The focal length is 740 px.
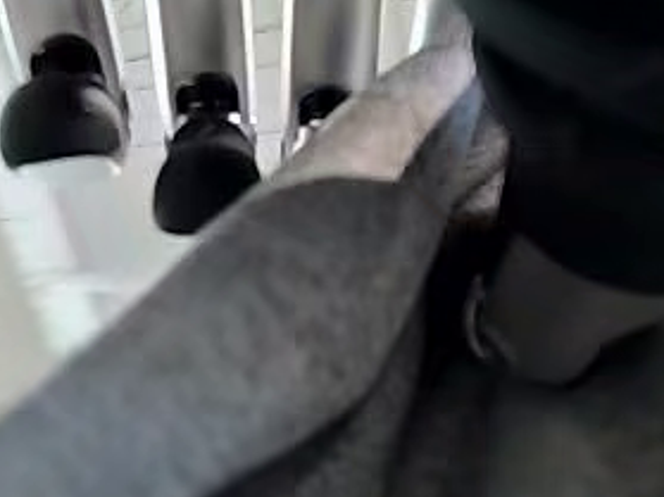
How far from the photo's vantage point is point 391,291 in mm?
75

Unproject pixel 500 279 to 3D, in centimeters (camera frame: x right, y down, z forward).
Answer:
(1.9, 0.4, 8.5)

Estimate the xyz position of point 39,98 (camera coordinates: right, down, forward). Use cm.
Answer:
(-5.2, -2.6, 13.1)

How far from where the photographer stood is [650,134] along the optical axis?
0.202 feet

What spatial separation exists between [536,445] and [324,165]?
3.7 centimetres

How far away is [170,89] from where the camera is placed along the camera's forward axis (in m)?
0.16

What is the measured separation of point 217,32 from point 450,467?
0.11m

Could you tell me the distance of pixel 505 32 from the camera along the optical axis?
63 millimetres

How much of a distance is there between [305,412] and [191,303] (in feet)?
0.05

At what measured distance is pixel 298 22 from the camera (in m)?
0.15

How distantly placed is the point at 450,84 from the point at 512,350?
3.2 cm

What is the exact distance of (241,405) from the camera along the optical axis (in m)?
0.06

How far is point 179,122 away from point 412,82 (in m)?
0.08

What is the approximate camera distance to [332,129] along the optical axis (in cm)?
8.6

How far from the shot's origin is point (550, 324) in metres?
0.08

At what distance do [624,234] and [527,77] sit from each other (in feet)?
0.06

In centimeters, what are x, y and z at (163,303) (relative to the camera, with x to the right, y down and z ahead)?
(-1.6, 0.5, 6.9)

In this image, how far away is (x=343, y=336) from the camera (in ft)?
0.23
